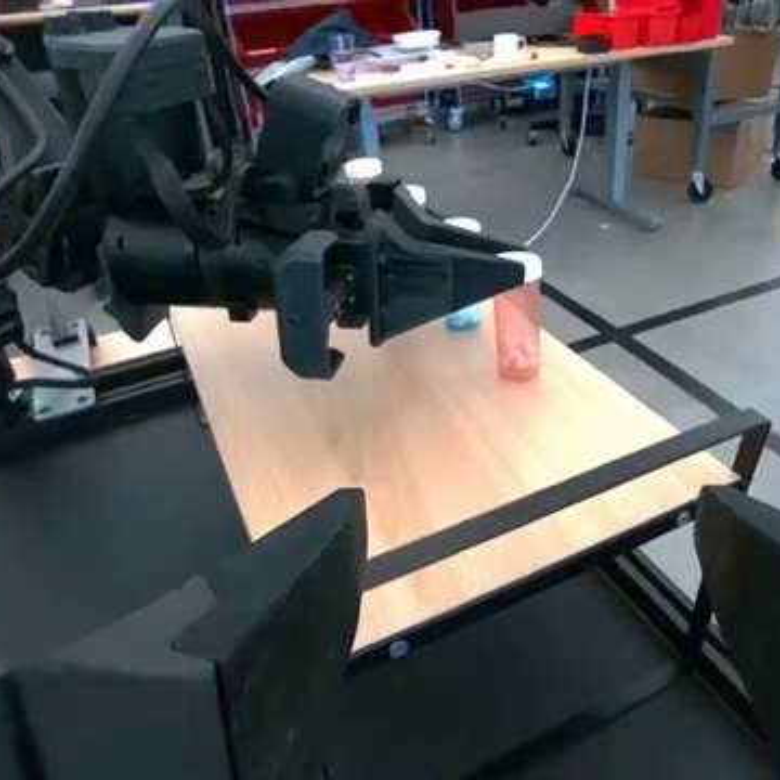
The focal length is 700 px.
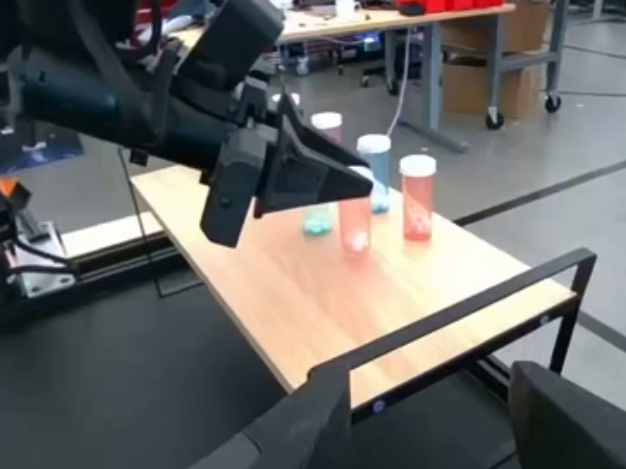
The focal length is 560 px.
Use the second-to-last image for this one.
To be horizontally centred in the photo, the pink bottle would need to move left.
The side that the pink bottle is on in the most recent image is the right.
